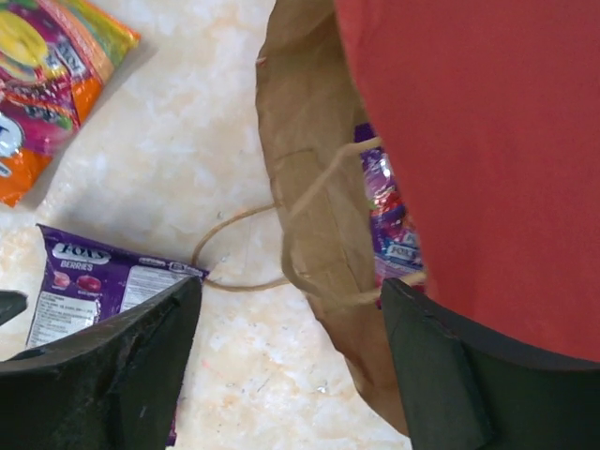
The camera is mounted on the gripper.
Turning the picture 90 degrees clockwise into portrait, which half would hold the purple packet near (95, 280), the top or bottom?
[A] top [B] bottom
A

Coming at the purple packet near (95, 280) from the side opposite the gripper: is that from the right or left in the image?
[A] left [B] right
A

